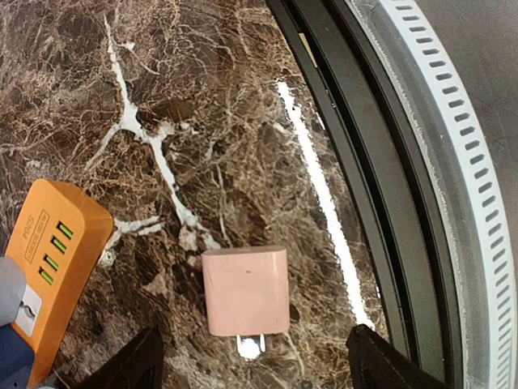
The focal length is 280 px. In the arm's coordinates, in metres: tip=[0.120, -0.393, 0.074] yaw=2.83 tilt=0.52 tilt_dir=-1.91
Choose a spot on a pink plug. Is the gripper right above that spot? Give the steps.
Pink plug: at (247, 295)
Where the gripper would land: (257, 315)
Offset right in the image ~ -0.004 m
Offset up in the image ~ 0.010 m
Image right, in the arm's axes = (cos(yaw), sin(yaw)) = (cos(2.83), sin(2.83)) = (-0.952, 0.307)
Image up, in the arm's axes = (-sin(yaw), cos(yaw)) = (-0.307, -0.952)
Move = offset right * image right + offset up * image up = -0.004 * (-0.952, 0.307) + 0.010 * (-0.307, -0.952) = (0.001, -0.011) m
Goal = tip + move = (0.120, -0.393) + (0.001, -0.011) = (0.121, -0.404) m
Length of the move = sqrt(0.001**2 + (-0.011)**2) = 0.011 m
Lined up (within 0.02 m)? 0.011 < 0.02, so yes
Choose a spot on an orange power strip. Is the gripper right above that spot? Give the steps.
Orange power strip: at (61, 232)
Where the gripper would land: (257, 315)
Offset right in the image ~ -0.104 m
Offset up in the image ~ 0.038 m
Image right, in the arm's axes = (cos(yaw), sin(yaw)) = (cos(2.83), sin(2.83)) = (-0.952, 0.307)
Image up, in the arm's axes = (-sin(yaw), cos(yaw)) = (-0.307, -0.952)
Move = offset right * image right + offset up * image up = -0.104 * (-0.952, 0.307) + 0.038 * (-0.307, -0.952) = (0.087, -0.068) m
Goal = tip + move = (0.120, -0.393) + (0.087, -0.068) = (0.207, -0.461) m
Length of the move = sqrt(0.087**2 + (-0.068)**2) = 0.110 m
Lined up (within 0.02 m)? 0.110 >= 0.02, so no
